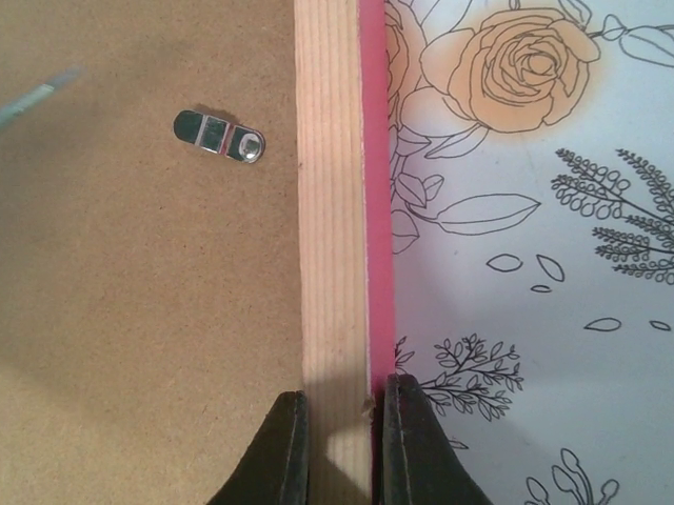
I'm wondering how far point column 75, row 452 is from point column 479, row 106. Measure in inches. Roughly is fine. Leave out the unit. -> 6
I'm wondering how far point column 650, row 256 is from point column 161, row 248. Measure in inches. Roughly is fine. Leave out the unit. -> 4
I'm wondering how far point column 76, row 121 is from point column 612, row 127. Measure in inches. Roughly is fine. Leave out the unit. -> 5
